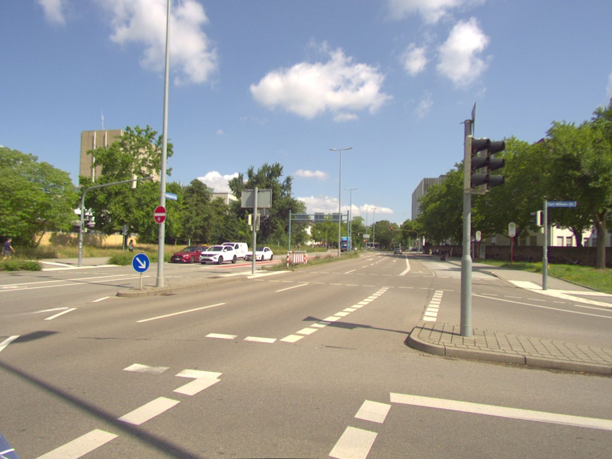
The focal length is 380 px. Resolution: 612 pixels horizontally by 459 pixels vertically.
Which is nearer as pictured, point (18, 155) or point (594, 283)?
point (594, 283)

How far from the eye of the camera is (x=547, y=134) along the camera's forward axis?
46.1 m

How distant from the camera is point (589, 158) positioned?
25920mm

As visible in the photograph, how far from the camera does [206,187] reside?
200 ft

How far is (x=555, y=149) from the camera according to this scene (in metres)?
46.0

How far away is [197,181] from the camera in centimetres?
6072

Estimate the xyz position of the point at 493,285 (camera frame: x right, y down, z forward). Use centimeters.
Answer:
(776, 226, 1652)

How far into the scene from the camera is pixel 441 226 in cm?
7190

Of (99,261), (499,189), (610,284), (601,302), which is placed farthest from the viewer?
(499,189)

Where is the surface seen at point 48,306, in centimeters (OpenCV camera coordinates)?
(-596, 172, 841)

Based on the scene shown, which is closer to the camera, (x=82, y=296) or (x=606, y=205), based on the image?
(x=82, y=296)

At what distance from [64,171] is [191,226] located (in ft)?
38.1

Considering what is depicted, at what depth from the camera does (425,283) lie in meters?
16.4

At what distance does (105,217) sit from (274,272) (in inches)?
1181

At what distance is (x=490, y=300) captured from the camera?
1183 cm

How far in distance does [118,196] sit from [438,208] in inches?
2029

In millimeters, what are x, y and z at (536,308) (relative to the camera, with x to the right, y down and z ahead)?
(6452, 2150, 11266)

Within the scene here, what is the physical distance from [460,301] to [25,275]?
754 inches

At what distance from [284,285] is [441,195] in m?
60.8

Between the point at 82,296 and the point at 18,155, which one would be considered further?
the point at 18,155

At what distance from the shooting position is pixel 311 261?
2924 centimetres

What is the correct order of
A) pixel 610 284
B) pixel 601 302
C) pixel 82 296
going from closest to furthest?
1. pixel 82 296
2. pixel 601 302
3. pixel 610 284

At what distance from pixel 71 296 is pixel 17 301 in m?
1.40
